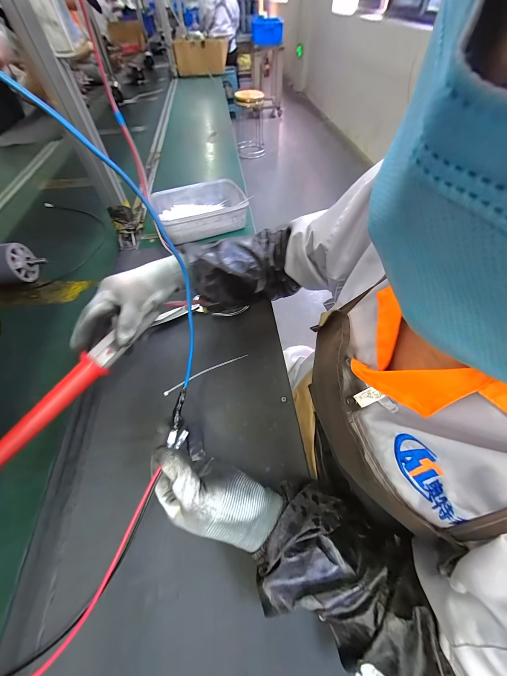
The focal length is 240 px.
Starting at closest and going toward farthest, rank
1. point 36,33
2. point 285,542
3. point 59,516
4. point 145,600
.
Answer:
1. point 285,542
2. point 145,600
3. point 59,516
4. point 36,33

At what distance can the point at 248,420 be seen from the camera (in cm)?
36.4

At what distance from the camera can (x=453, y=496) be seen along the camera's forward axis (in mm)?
152

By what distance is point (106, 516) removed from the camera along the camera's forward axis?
0.972 feet

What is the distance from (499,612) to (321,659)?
0.215 metres

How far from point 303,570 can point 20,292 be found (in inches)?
27.72

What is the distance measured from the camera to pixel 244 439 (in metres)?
0.347

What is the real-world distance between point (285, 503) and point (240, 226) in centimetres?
60.3

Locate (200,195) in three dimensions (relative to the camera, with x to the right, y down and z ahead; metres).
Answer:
(-0.144, -0.390, 0.663)

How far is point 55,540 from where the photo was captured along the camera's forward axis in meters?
0.285

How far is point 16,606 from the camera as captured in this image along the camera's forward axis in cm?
25.4

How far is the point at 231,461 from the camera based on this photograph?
32.9 cm

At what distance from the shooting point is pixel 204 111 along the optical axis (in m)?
1.521

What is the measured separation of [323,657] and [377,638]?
65mm

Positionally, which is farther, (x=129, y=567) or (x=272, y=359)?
(x=272, y=359)

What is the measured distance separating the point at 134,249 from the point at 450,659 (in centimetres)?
77.2

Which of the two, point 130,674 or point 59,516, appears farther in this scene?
point 59,516

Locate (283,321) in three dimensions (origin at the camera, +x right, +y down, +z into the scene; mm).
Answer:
(162, -87, 1286)

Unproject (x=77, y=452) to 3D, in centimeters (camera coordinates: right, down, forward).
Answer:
(-24.2, 15.8, 33.3)

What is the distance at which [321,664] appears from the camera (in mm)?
228

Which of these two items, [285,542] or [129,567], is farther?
[129,567]

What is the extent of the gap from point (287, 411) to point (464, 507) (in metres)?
0.236

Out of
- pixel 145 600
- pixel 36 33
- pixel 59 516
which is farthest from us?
pixel 36 33
